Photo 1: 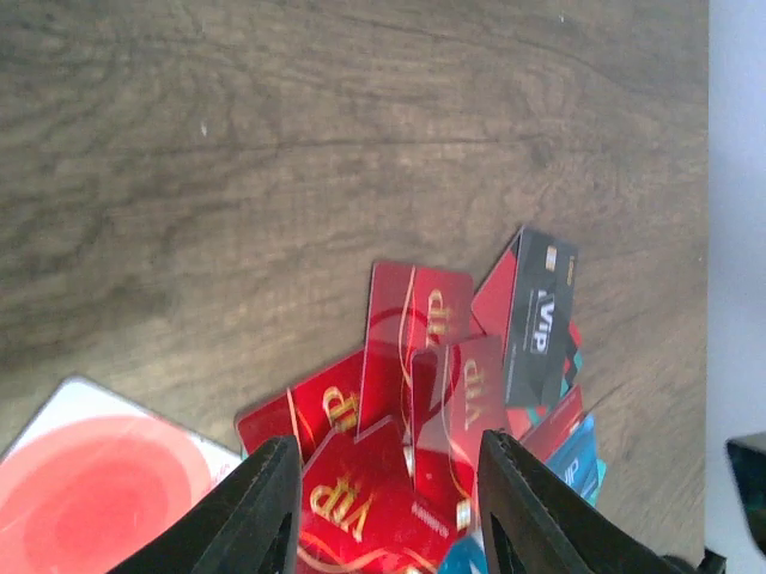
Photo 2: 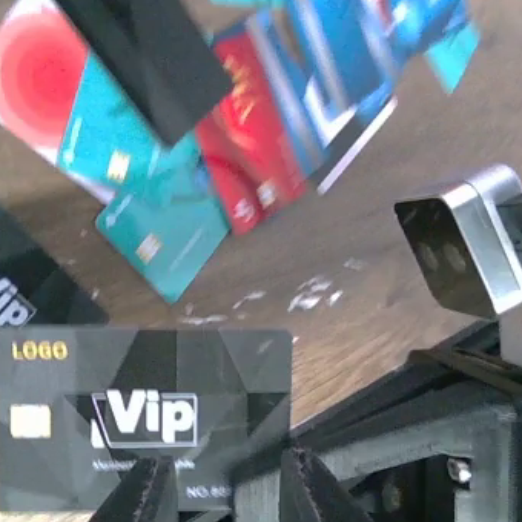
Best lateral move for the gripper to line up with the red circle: left.
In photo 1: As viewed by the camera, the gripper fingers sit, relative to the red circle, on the right.
